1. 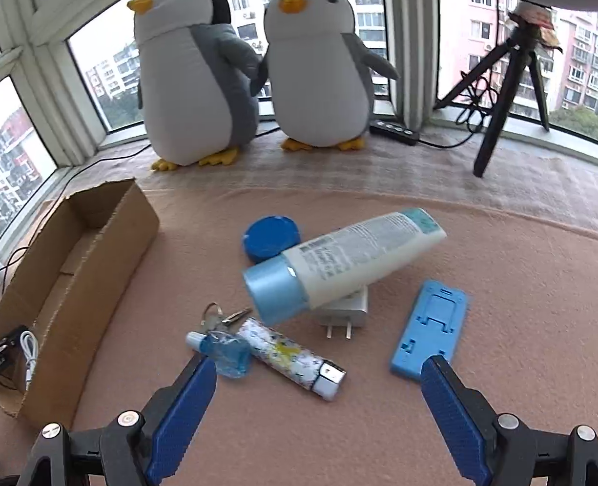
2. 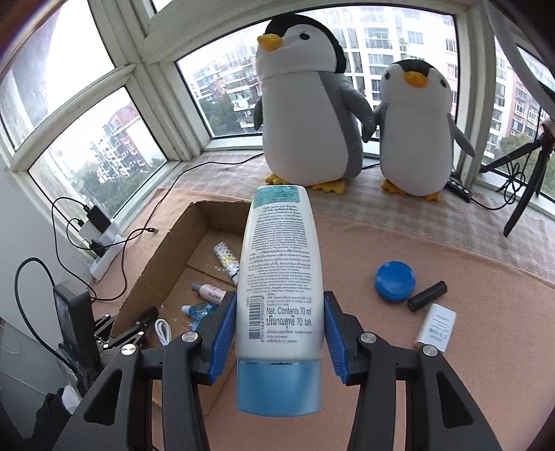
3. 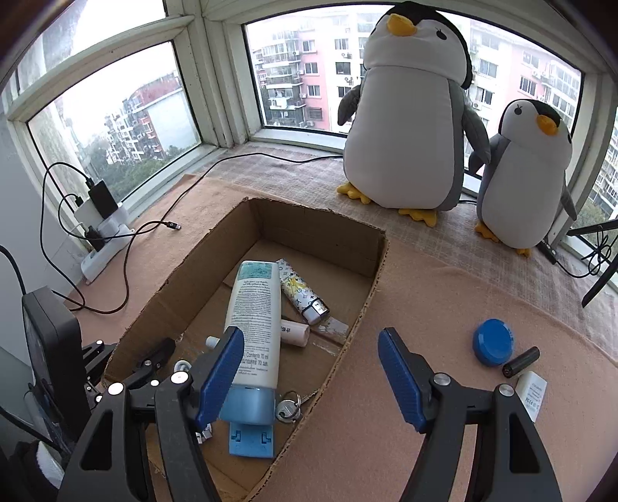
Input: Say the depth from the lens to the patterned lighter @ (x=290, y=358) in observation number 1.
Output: Approx. 18.6 centimetres.
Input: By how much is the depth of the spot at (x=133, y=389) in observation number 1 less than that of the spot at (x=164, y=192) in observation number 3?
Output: 22.8 centimetres.
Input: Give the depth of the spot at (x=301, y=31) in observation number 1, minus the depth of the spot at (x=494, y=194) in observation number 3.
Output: 3.5 centimetres.
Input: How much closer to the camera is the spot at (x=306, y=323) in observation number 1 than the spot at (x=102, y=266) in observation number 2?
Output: 17.1 centimetres.
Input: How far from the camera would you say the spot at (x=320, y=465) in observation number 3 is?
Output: Approx. 14.7 centimetres.
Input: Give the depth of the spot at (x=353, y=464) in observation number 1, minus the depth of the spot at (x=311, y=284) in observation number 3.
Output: -10.8 centimetres.
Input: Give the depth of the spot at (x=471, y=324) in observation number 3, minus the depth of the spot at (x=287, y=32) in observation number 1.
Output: -6.8 centimetres.
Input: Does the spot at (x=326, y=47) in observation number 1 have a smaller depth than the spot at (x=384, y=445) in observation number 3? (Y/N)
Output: N.
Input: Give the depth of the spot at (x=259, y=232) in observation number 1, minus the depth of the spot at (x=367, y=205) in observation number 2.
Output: -4.4 centimetres.
